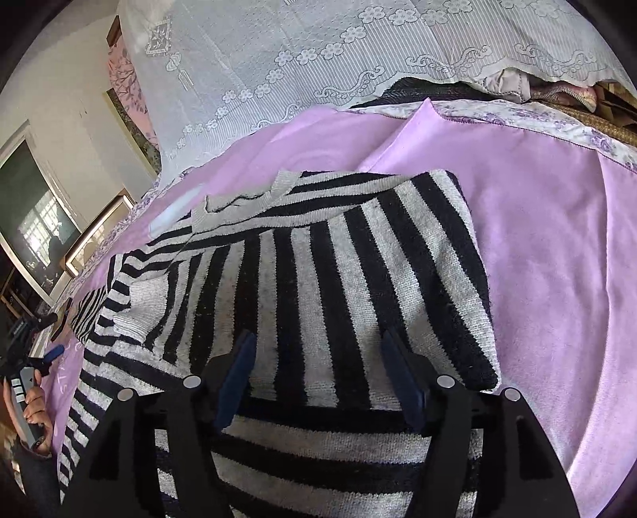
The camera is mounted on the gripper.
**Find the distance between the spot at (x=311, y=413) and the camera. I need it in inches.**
~3.9 inches

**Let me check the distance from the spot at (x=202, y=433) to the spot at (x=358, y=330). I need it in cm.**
~8.5 centimeters

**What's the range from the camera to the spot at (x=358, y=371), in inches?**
~4.2 inches

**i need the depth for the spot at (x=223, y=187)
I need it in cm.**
~34.2 centimeters

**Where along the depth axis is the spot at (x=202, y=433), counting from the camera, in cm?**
~5.3 centimeters

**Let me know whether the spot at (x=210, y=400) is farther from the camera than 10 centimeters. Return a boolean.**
False

